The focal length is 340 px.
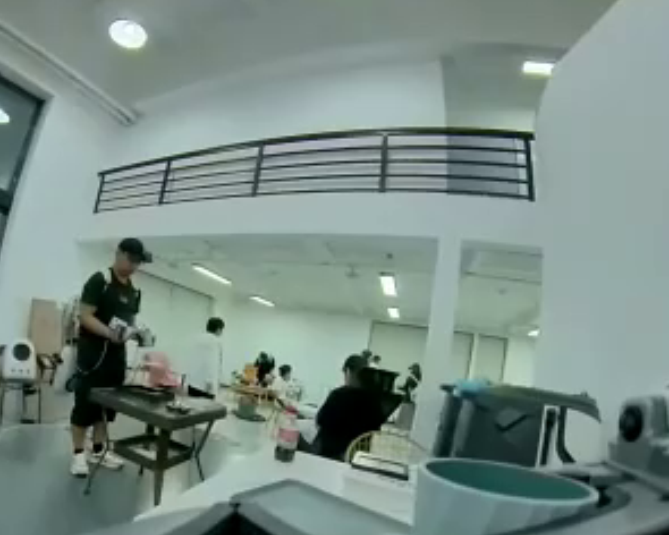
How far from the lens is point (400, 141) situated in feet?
12.949

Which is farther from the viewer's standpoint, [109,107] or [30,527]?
[109,107]

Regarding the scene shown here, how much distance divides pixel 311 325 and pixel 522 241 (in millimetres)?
3873

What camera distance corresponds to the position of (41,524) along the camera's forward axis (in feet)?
3.040

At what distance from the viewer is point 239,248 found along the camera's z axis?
4.445m

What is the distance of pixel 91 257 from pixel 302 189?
3818 mm

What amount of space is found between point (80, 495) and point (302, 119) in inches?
180.14

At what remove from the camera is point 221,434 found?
3841 millimetres

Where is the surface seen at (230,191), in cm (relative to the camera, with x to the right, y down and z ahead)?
(-129.1, -100.9, 430.4)

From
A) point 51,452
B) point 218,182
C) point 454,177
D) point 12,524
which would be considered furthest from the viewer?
point 218,182

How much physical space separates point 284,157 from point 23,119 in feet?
13.591

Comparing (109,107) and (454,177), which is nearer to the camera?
(454,177)

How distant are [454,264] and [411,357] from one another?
3043 mm

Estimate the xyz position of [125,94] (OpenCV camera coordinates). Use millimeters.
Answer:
(-3323, -3162, 5018)

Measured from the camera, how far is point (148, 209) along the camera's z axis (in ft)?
14.425

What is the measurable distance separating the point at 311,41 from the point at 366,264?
300.1cm

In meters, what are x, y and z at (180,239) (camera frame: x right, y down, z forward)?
(-1.989, -0.429, 4.246)

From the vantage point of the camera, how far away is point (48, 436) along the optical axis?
6.313ft

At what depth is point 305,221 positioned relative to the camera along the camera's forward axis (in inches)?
147.70

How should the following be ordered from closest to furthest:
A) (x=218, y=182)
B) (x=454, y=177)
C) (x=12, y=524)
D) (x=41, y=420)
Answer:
(x=12, y=524)
(x=41, y=420)
(x=454, y=177)
(x=218, y=182)

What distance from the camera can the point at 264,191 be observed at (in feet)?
13.642

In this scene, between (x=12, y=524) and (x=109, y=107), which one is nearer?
(x=12, y=524)

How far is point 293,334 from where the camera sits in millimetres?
6180
